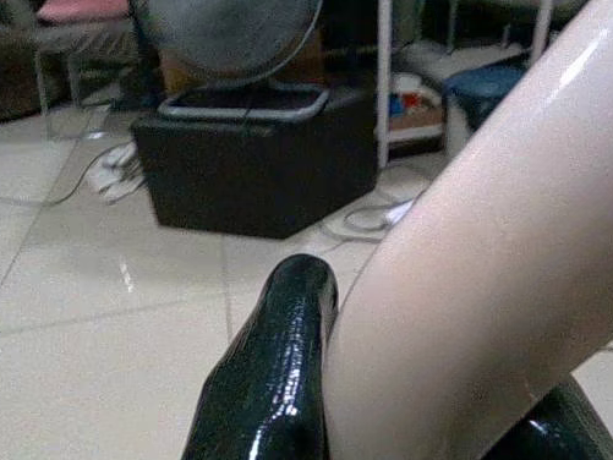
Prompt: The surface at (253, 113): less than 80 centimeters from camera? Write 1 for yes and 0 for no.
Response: 0

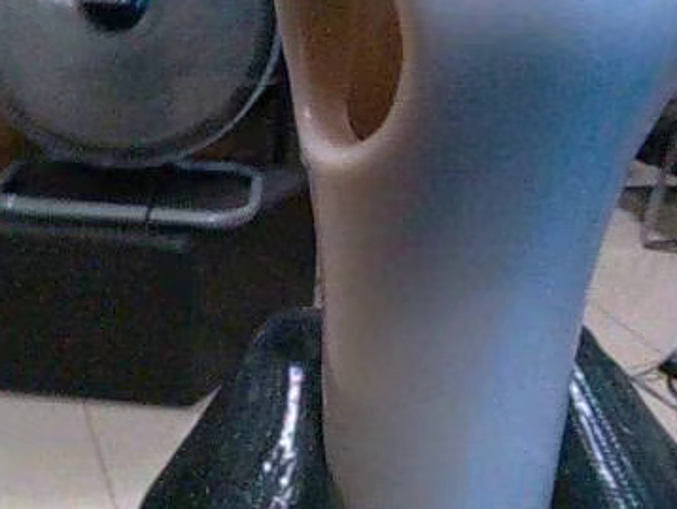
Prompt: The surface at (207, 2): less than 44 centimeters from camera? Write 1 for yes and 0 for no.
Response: 0

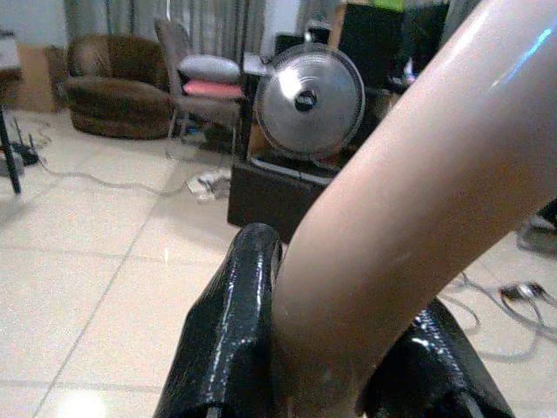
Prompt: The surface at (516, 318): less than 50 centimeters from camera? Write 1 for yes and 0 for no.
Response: 0

